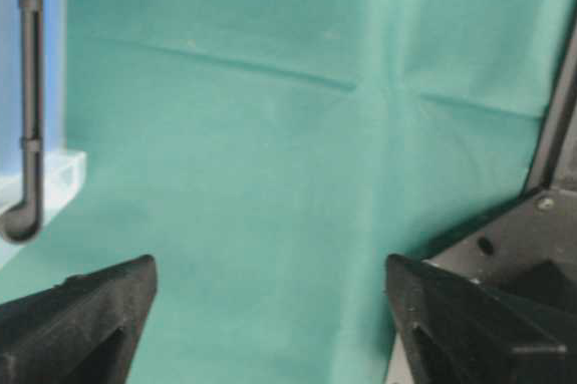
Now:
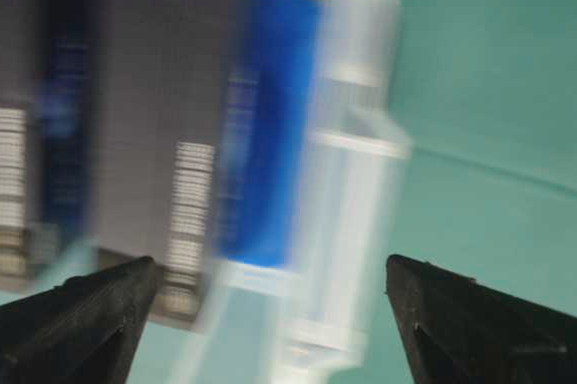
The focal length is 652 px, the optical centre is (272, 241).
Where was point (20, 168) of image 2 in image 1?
out of view
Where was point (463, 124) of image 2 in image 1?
[200, 30]
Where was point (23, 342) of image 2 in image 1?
on the gripper
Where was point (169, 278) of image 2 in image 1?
out of view
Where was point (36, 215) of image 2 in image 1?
out of view
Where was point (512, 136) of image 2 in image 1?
[249, 38]
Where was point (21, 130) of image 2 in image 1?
out of view
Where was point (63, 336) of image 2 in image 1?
on the gripper
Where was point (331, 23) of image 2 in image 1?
out of view
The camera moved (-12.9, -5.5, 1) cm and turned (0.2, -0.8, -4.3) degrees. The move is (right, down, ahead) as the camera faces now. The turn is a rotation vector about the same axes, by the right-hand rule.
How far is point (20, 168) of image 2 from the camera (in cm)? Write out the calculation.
Match in image 1: out of view, so can't triangulate
Estimated depth ≈ 26.9 cm
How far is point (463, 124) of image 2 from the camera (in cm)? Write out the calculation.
Match in image 1: (200, 30)
Lens distortion: small
Corrected for the turn = (200, 30) rotated by (-0.2, 0.8, 4.3) degrees = (225, 28)
Parallax in x = 225 - 463 = -238 px
Pixels from centre = 225 - 272 = -47 px
Depth = (focal length × move right - pixels from centre × move ahead) / parallax = (652 × (-12.9) - (-47) × 1) / (-238) = (-8410.8 - (-47)) / (-238) = -8363.8 / (-238) = 35.1 cm
